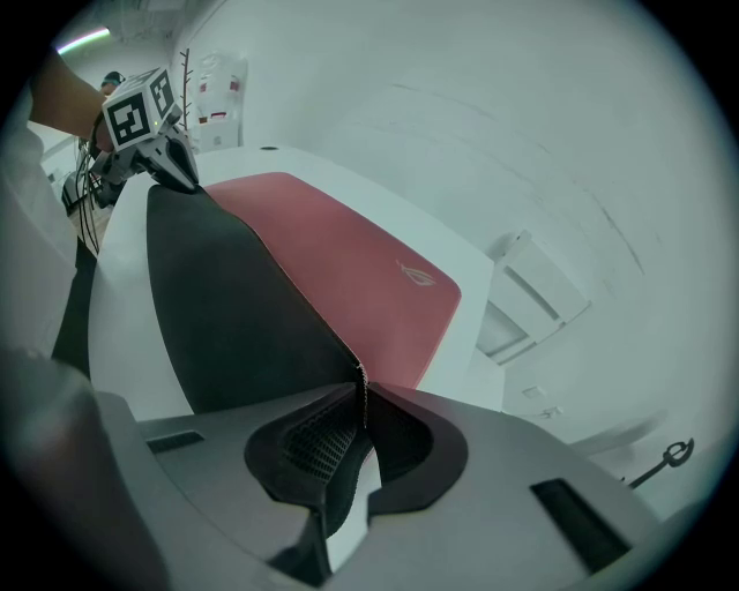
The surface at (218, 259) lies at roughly 14.2cm from the camera.
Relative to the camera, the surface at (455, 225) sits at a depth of 52.1cm.
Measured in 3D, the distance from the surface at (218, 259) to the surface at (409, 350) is 20.4cm.
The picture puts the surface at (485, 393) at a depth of 49.6cm.
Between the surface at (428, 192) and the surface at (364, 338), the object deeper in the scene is the surface at (428, 192).
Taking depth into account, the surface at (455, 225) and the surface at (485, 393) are 58.7cm apart.
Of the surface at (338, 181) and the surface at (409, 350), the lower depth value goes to the surface at (409, 350).
